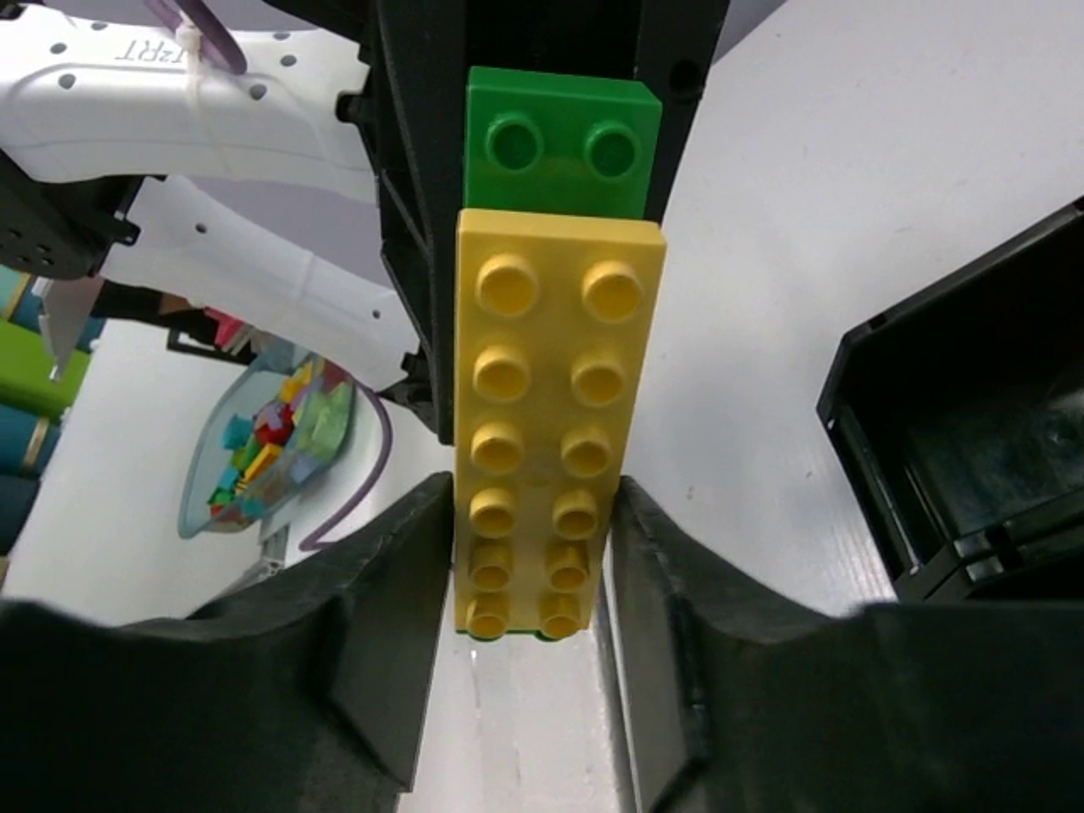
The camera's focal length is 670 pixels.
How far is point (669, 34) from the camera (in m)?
0.139
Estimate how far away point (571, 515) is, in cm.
13.3
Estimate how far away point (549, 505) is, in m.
0.131
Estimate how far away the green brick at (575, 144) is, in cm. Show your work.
Physical span ~ 3.1 cm
Endpoints: (466, 136), (655, 151)
Apparent span = sqrt((655 - 466)**2 + (151 - 136)**2) = 190 px
Distance = focal length * physical span / apparent span = 670 * 3.1 / 190 = 10.9 cm
